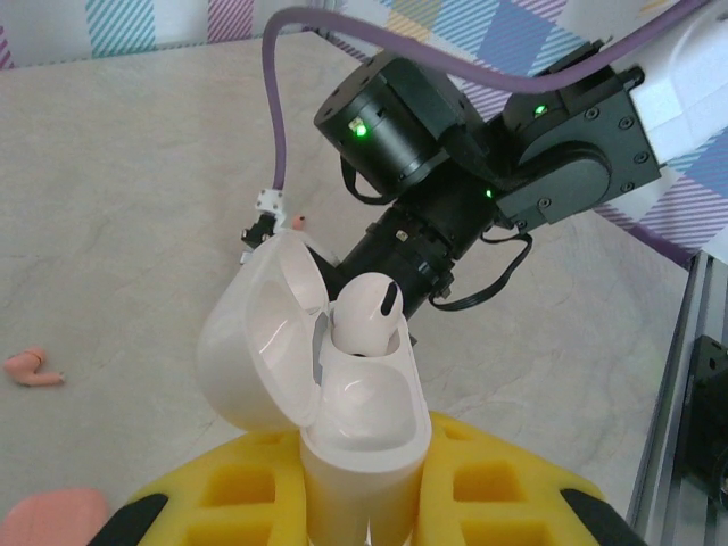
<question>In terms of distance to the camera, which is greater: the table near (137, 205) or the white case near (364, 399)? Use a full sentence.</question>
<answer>In this photo, of the table near (137, 205) and the white case near (364, 399), the more distant one is the table.</answer>
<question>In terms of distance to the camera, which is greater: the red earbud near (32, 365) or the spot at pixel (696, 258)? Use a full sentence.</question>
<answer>In this photo, of the red earbud near (32, 365) and the spot at pixel (696, 258), the more distant one is the spot at pixel (696, 258).</answer>
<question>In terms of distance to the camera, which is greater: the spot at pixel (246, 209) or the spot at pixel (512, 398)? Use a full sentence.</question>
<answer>In this photo, of the spot at pixel (246, 209) and the spot at pixel (512, 398), the more distant one is the spot at pixel (246, 209).</answer>
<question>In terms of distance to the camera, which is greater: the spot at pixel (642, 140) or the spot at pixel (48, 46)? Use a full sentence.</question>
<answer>In this photo, of the spot at pixel (642, 140) and the spot at pixel (48, 46), the more distant one is the spot at pixel (48, 46).</answer>
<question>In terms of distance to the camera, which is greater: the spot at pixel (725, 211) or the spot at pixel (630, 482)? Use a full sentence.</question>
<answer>In this photo, of the spot at pixel (725, 211) and the spot at pixel (630, 482), the more distant one is the spot at pixel (725, 211).</answer>
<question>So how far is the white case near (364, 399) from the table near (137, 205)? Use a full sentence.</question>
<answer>The white case near (364, 399) and the table near (137, 205) are 38.0 centimeters apart.</answer>
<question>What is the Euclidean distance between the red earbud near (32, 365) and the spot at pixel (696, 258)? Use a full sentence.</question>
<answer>A straight line from the red earbud near (32, 365) to the spot at pixel (696, 258) would be 77.8 centimeters long.</answer>
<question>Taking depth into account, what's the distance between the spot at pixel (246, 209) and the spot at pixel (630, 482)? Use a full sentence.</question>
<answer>The spot at pixel (246, 209) and the spot at pixel (630, 482) are 39.8 centimeters apart.</answer>
